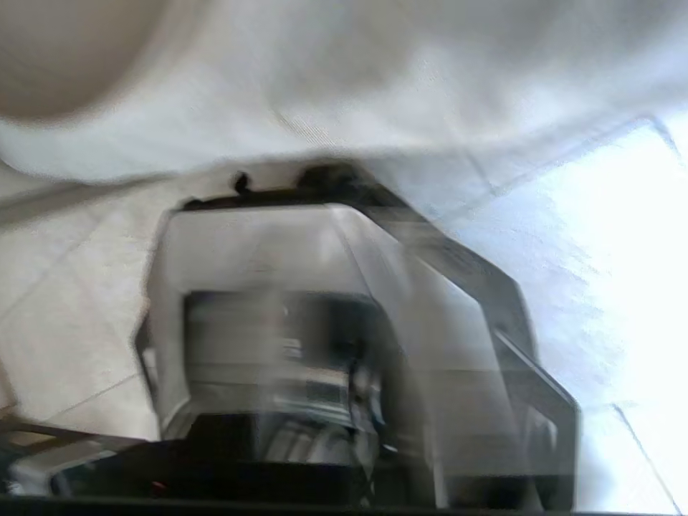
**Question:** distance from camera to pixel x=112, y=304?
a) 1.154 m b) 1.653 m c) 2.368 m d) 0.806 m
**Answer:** a

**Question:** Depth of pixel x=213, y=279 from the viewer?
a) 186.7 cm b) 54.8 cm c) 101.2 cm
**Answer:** b

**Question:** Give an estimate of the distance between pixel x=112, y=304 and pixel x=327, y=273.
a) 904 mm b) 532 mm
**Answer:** a

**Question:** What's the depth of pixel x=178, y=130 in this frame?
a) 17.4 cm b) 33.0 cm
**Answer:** a

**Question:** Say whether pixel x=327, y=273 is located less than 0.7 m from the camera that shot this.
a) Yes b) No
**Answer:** a

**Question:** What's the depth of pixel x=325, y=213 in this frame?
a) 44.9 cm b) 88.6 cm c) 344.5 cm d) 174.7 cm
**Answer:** a

